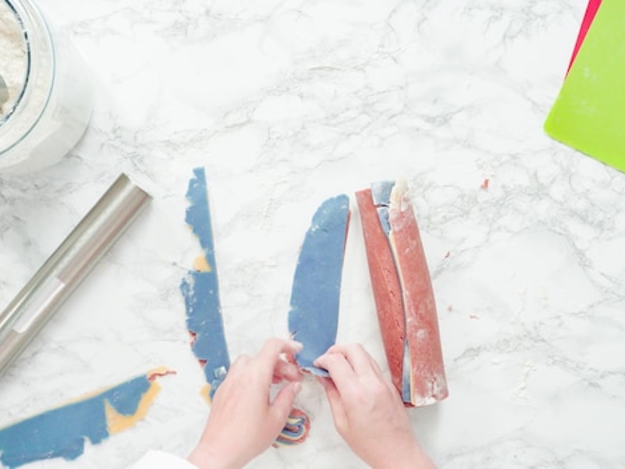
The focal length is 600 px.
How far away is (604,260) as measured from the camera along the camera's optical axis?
85cm

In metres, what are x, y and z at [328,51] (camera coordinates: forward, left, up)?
(0.83, -0.02, 0.26)

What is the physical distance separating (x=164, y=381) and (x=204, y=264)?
180mm

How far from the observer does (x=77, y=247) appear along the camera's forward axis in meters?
0.83

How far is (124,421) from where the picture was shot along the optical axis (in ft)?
2.84

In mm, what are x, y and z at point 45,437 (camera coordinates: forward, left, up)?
(867, 386, -295)

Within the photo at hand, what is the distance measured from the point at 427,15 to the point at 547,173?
0.28m

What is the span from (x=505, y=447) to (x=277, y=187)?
1.61 ft

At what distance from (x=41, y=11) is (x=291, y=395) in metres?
0.60

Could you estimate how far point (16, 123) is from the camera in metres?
0.70

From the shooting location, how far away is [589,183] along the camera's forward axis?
0.84 m

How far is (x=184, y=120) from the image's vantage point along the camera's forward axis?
84 centimetres

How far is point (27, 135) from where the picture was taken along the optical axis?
713 mm

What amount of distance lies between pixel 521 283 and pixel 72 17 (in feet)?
2.41

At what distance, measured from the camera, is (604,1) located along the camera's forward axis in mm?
814

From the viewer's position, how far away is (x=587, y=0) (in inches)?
32.4

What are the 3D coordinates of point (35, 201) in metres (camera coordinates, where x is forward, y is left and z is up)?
(0.86, 0.40, 0.05)

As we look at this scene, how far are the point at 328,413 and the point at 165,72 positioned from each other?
1.76 feet
